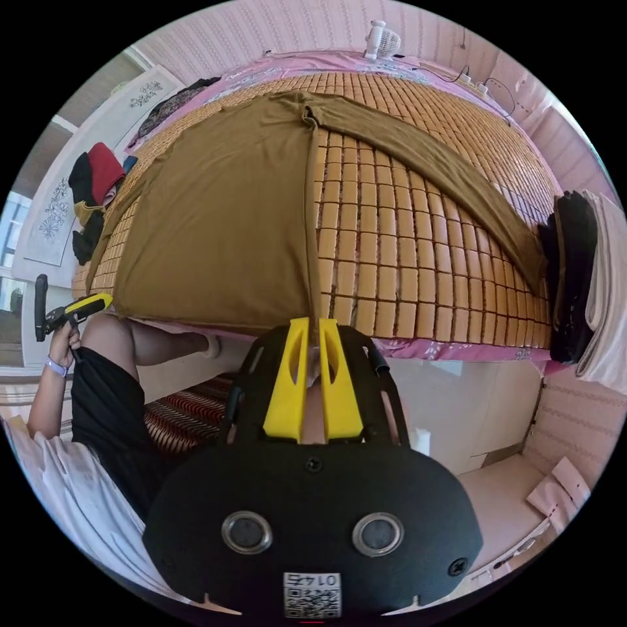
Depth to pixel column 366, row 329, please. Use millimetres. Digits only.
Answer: 184
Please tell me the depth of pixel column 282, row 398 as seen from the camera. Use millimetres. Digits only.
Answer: 69
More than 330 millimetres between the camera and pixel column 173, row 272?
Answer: No.
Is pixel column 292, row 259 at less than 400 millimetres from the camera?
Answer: Yes.
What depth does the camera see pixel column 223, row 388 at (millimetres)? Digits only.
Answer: 481
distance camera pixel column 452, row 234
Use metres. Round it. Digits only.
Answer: 0.17
